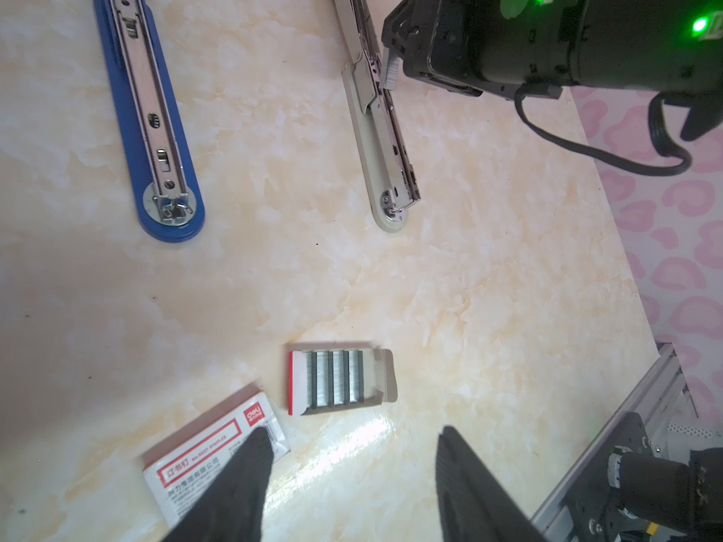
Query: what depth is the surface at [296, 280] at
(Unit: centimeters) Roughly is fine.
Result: 22 centimeters from the camera.
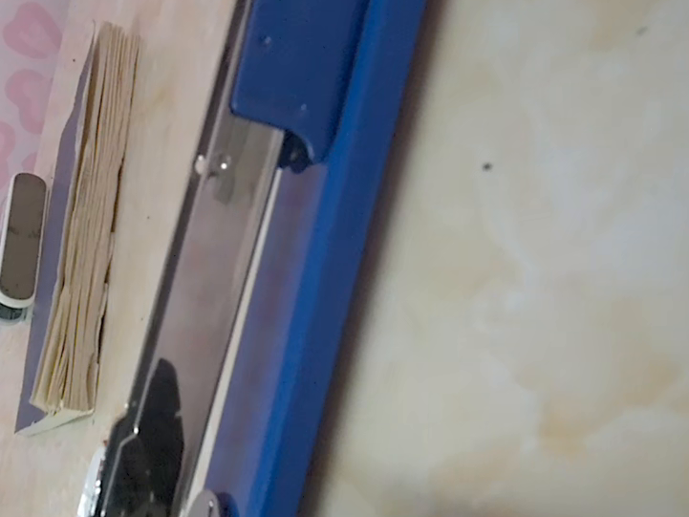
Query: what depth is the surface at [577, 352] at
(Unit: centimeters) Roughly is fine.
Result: 8 centimeters from the camera.
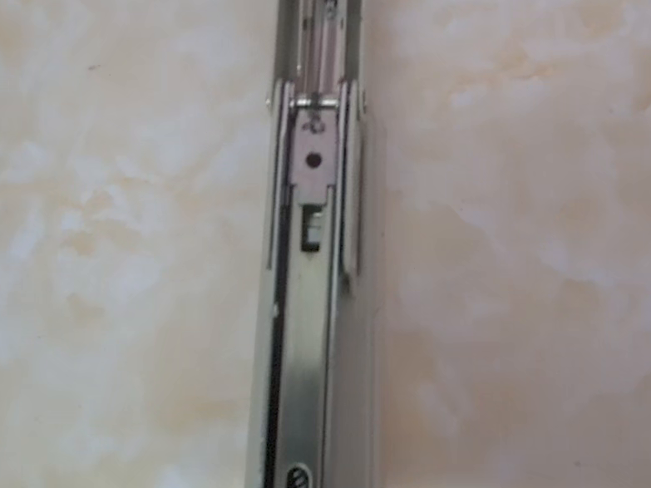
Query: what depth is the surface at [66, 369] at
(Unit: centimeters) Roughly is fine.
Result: 17 centimeters from the camera.
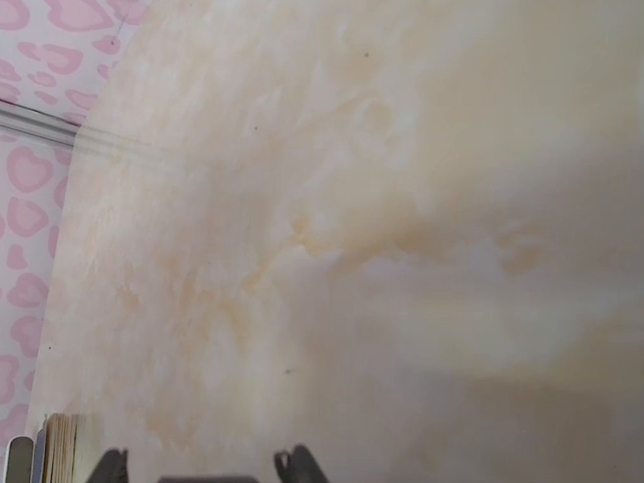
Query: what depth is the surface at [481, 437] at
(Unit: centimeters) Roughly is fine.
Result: 9 centimeters from the camera.
